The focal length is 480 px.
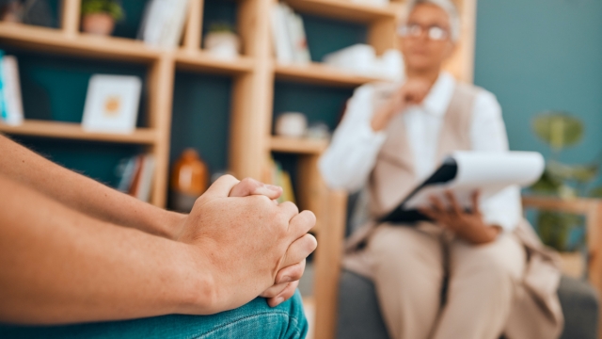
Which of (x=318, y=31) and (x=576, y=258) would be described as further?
(x=318, y=31)

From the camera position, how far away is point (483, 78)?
10.3 feet

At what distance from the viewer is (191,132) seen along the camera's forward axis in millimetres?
2580

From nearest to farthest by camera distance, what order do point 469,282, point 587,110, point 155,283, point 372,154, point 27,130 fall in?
point 155,283, point 469,282, point 372,154, point 27,130, point 587,110

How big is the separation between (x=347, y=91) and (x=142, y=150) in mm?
1222

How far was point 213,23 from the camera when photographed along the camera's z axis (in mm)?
2525

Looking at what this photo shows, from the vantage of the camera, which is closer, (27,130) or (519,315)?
(519,315)

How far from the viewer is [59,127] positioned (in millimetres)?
2078

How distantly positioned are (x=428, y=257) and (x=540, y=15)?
2.68 metres

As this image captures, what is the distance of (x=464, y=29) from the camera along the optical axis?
262 centimetres

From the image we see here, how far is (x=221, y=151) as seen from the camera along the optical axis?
265 centimetres

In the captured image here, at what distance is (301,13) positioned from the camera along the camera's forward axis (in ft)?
8.93

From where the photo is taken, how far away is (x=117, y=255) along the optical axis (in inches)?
15.5

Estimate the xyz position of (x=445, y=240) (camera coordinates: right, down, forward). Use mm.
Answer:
(445, 219, 1481)

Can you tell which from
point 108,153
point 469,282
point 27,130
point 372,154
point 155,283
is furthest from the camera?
point 108,153

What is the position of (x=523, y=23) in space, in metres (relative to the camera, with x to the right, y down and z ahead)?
(1.50, -0.99, 3.25)

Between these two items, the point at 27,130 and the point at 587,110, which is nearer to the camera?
the point at 27,130

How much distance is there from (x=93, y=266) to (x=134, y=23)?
91.6 inches

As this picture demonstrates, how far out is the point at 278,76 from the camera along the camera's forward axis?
259 cm

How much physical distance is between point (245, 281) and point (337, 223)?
0.86m

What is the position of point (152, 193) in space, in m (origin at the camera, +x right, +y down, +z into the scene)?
(-0.69, 0.11, 2.25)

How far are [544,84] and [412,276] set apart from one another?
2632mm

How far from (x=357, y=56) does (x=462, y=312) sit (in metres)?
1.66
